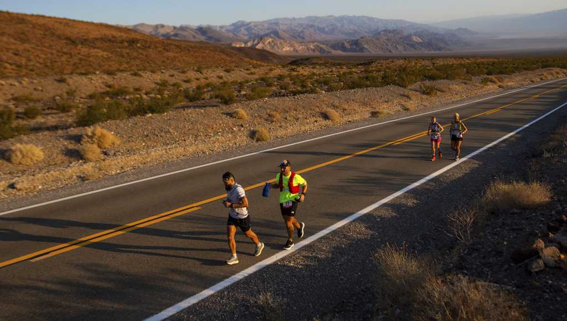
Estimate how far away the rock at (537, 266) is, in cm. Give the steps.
Opposite edges: (528, 265), (544, 265)
True span ≈ 24.1 cm
Span in the image = 544 − 528 = 16 px
Focal length ≈ 400 px
Depth = focal length × true span ÷ span in the image = 400 × 24.1 ÷ 16 = 602.5 cm
